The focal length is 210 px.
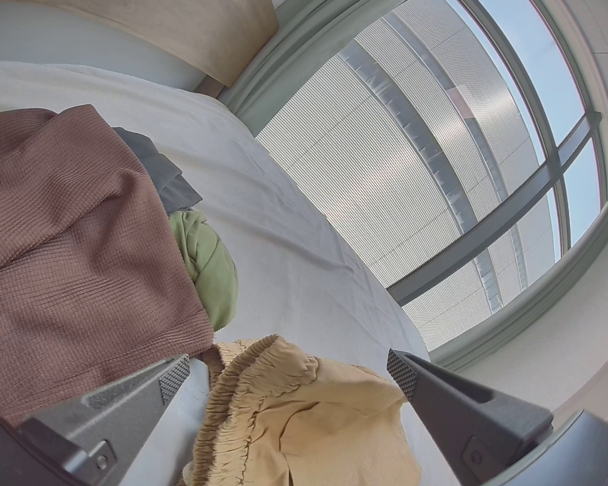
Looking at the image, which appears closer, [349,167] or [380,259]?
[349,167]

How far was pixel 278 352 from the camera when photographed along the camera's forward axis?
0.094 m

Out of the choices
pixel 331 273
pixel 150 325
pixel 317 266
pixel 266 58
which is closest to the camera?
pixel 150 325

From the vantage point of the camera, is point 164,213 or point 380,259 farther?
point 380,259

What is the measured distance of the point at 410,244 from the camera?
1320mm

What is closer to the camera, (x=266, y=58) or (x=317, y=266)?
(x=317, y=266)

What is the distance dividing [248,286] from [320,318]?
16.4 centimetres

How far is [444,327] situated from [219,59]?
2180mm

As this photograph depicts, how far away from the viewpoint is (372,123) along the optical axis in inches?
40.32

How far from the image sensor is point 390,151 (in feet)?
3.549

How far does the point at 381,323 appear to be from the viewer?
70.4 centimetres

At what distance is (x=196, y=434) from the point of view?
0.305ft

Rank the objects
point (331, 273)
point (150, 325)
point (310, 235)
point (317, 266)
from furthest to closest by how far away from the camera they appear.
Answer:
point (310, 235) > point (331, 273) > point (317, 266) > point (150, 325)

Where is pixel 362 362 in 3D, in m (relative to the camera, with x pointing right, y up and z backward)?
(0.126, -0.249, -0.403)

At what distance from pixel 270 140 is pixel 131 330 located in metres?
1.128

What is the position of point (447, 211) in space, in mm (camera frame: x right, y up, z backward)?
(912, 201, -1218)

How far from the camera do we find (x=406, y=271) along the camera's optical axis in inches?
55.62

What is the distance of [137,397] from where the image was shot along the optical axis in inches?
1.73

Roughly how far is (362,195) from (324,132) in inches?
15.91

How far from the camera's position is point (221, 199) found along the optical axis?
35.1 centimetres

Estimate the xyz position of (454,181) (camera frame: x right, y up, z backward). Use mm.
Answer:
(913, 376, -1126)

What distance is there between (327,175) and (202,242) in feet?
3.441

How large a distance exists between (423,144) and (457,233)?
2.106ft
